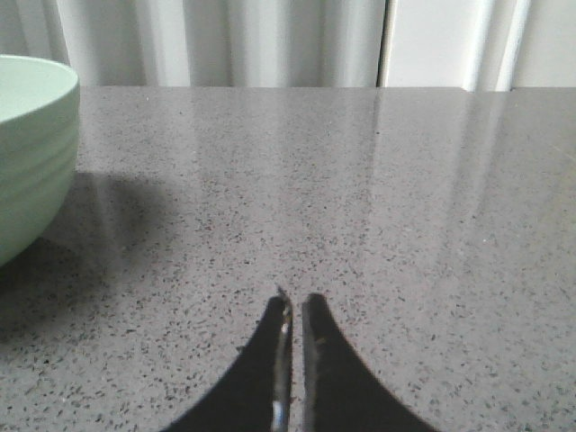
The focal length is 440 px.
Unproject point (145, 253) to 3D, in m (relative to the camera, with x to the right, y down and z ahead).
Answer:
(-0.087, 0.028, 0.264)

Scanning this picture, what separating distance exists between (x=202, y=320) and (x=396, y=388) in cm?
9.4

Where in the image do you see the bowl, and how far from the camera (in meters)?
(31,153), 0.192 meters

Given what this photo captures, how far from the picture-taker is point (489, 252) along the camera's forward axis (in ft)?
0.89

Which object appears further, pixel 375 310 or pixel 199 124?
pixel 199 124

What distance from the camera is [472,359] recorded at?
0.20 meters

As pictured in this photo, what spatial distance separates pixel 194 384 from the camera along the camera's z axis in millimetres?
182

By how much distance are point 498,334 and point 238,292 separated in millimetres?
129

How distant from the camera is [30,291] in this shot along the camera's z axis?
0.23 meters

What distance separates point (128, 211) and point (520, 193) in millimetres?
292

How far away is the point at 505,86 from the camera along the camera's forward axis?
62.6 centimetres

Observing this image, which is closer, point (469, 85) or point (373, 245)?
point (373, 245)

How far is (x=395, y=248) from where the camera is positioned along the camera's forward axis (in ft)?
0.89

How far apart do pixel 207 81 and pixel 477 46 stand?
37.7 centimetres

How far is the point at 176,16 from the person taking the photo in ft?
1.93

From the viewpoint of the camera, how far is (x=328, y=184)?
352 mm

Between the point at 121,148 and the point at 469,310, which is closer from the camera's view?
the point at 469,310

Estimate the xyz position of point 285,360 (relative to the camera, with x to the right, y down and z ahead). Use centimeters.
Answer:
(-0.1, 2.9, 8.4)
